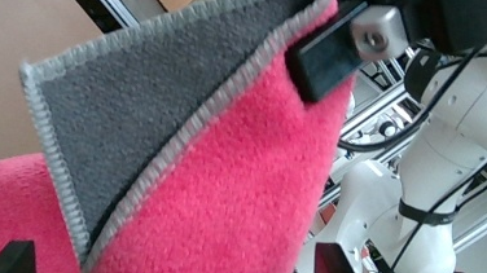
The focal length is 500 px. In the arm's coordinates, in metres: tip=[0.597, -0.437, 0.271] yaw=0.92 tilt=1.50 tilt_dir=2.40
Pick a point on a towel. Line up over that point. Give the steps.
Towel: at (206, 175)
Spot straight below the gripper: (177, 254)
Error right in the picture ≈ -0.019 m (measured in the arm's xy plane; from this camera angle, the point appears right of the landing spot)
Error up in the picture ≈ -0.011 m (measured in the arm's xy plane; from this camera angle, the point appears above the landing spot)
Picture right, in the arm's axes = (cos(yaw), sin(yaw)) = (cos(0.92), sin(0.92)) = (0.606, 0.796)
Picture up, in the arm's axes = (-sin(yaw), cos(yaw)) = (-0.796, 0.606)
Move = error right · picture right + error up · picture up = -0.019 · (0.606, 0.796) + (-0.011) · (-0.796, 0.606) = (-0.003, -0.022) m
New position = tip + move = (0.597, -0.437) + (-0.003, -0.022) = (0.594, -0.459) m
Length of the move = √((-0.003)² + (-0.022)²) = 0.022 m
Lined up before the move (within 0.02 m)? 0.022 ≥ 0.02, so no
